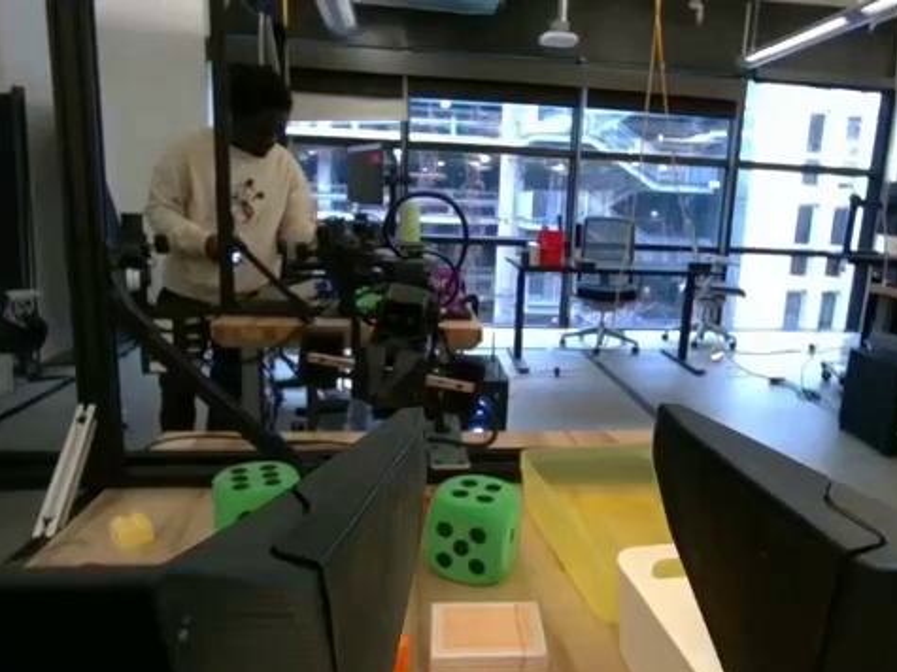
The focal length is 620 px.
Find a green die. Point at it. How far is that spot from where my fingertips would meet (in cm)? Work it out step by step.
Where the fingertips would meet: pixel (556, 440), depth ≈ 10.9 cm
Green die: pixel (471, 537), depth ≈ 57.5 cm
Forward = object depth - fingertip depth = 57.5 - 10.9 = 46.6 cm
Right of the fingertips ≈ -3.4 cm
Down from the fingertips ≈ 17.0 cm
Total distance = sqrt(forward^2 + right^2 + down^2) = sqrt(46.6^2 + (-3.4)^2 + 17.0^2) = 49.7 cm
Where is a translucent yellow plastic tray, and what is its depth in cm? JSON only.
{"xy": [593, 501], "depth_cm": 75.4}
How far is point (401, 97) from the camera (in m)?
4.307
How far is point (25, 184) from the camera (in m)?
3.108
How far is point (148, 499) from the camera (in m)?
0.720
